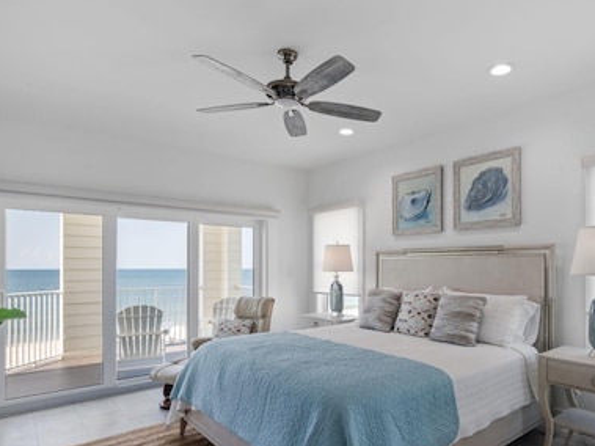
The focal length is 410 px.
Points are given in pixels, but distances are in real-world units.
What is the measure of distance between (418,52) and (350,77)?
1.78 ft

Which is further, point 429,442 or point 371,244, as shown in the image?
point 371,244

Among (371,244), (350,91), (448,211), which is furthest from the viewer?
(371,244)

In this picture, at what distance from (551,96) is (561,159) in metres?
0.50

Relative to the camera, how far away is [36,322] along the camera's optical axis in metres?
4.41

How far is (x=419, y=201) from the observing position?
13.3ft

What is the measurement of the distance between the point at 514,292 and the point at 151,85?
10.4 ft

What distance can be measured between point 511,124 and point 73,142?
157 inches

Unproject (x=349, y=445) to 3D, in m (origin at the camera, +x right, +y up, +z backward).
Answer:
(0.22, -0.91, -1.58)

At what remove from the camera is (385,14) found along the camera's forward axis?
2.26 metres

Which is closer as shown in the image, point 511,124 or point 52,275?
point 511,124

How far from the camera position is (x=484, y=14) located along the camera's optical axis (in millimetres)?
2159

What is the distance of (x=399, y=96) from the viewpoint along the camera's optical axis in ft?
10.6

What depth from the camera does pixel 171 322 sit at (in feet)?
15.9

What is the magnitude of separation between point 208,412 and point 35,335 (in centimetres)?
262

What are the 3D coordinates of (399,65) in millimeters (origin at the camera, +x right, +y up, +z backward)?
(701, 1030, -2763)

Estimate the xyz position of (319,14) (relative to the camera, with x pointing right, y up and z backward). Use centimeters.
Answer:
(15, 108, -231)

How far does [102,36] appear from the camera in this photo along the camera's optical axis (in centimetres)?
274

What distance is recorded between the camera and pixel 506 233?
10.7 ft

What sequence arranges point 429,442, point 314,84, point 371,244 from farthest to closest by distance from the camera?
point 371,244, point 314,84, point 429,442

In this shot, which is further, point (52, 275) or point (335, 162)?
point (335, 162)

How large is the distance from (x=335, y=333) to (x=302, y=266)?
2.45 meters

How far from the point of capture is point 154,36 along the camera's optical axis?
2.69 metres
